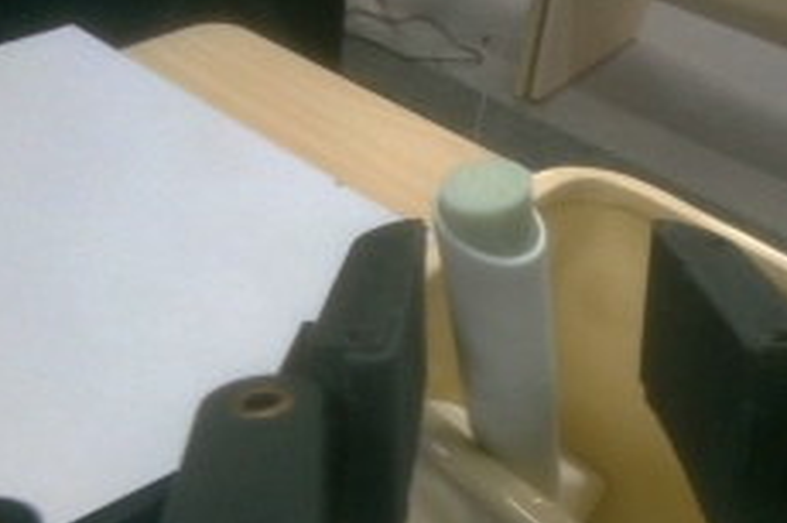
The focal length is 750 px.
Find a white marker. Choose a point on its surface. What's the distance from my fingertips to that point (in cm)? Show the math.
Where the fingertips would meet: at (530, 272), depth ≈ 11.2 cm
White marker: at (501, 309), depth ≈ 8.5 cm
Forward = object depth − fingertip depth = 8.5 − 11.2 = -2.7 cm
Right of the fingertips ≈ -0.5 cm
Down from the fingertips ≈ 0.3 cm
Straight-line distance = √(forward² + right² + down²) = √((-2.7)² + (-0.5)² + 0.3²) = 2.8 cm
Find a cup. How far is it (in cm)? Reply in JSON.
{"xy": [597, 282], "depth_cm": 17.2}
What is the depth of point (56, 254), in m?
0.273
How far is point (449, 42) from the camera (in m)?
1.946
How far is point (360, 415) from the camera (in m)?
0.070
